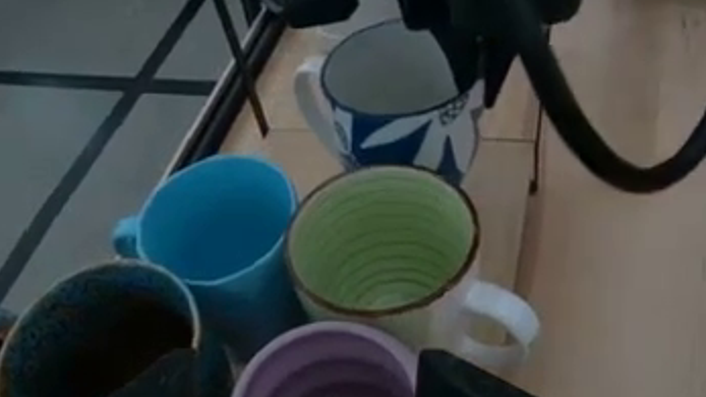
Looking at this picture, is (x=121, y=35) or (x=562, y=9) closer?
(x=562, y=9)

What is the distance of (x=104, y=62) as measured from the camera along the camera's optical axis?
2394 mm

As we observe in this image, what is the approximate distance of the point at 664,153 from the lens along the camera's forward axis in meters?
0.51

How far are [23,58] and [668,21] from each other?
2492mm

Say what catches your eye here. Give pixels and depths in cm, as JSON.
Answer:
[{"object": "green mug", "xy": [383, 249], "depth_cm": 33.7}, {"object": "white mug", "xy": [403, 96], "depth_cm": 36.6}]

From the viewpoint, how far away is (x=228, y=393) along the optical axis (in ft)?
0.94

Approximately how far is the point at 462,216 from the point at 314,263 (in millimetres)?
71

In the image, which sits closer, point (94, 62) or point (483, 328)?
point (483, 328)

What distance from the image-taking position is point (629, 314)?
0.43m

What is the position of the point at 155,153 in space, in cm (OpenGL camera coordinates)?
(-61.4, 14.0, -200.4)

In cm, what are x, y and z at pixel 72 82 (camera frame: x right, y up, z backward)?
(-102.6, 42.6, -233.7)

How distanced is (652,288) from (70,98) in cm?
222.2

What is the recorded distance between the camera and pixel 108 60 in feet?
7.87

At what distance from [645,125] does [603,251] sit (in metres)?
0.12

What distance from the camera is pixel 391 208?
332mm

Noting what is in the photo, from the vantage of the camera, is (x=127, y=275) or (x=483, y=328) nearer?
(x=127, y=275)

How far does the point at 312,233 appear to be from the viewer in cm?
31.8

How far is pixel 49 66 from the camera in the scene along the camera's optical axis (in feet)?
7.98
